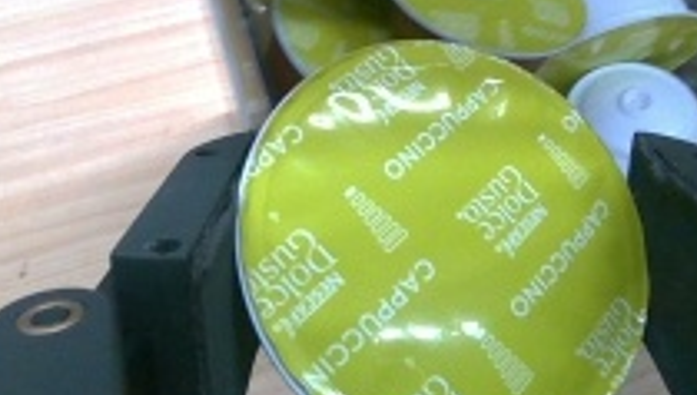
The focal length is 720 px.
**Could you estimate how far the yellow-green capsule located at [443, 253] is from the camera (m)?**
Approximately 0.07 m.

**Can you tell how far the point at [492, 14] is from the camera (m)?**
Approximately 0.17 m.

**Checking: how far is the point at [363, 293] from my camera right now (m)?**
Approximately 0.07 m.

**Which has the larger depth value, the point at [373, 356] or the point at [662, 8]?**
The point at [662, 8].

